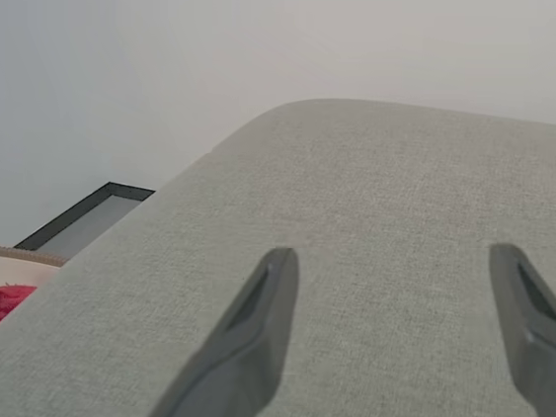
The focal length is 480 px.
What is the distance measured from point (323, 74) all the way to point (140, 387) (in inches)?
24.23

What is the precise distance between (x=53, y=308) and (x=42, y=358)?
0.041 meters

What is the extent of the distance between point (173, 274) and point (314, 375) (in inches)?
4.73

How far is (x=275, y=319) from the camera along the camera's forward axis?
0.088 metres

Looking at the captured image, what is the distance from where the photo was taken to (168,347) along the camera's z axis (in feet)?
0.875

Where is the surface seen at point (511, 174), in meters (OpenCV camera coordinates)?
(0.180, -0.027, 0.351)

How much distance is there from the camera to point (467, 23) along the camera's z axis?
0.629 m

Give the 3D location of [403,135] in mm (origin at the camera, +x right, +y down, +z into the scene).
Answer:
(113, -67, 432)

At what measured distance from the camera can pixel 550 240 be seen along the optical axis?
0.914 feet

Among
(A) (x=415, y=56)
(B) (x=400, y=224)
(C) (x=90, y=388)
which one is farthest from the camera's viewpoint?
(A) (x=415, y=56)

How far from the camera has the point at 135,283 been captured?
318 millimetres

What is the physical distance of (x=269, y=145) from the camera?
1.507 feet

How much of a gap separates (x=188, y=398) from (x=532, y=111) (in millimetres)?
706

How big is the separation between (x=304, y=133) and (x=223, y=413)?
408mm

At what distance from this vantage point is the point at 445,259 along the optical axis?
0.920 feet

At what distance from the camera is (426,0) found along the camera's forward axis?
0.640 metres

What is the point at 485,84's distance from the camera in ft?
2.163

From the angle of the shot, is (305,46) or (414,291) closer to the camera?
(414,291)

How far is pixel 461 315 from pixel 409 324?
29mm

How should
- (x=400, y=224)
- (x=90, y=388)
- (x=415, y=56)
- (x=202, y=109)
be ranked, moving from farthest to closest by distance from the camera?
(x=202, y=109) → (x=415, y=56) → (x=400, y=224) → (x=90, y=388)

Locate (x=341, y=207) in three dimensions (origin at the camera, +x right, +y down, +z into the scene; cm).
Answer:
(4.5, -0.1, 34.4)

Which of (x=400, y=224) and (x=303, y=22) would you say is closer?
(x=400, y=224)
